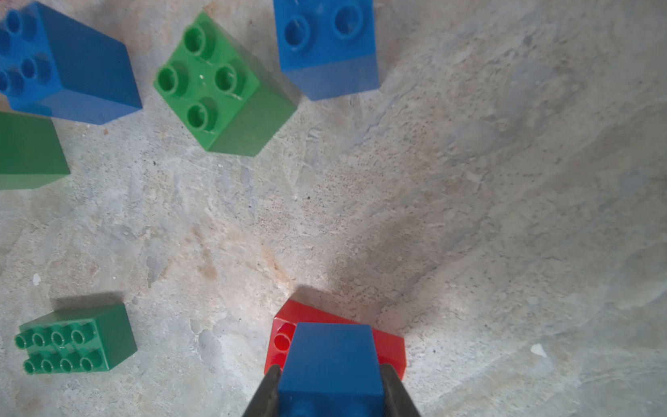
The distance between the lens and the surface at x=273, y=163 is 13.6 centimeters.
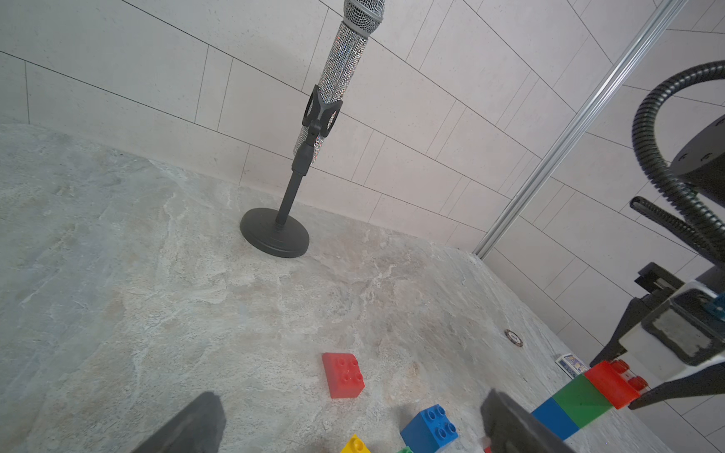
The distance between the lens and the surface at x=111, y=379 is 19.4 centimeters.
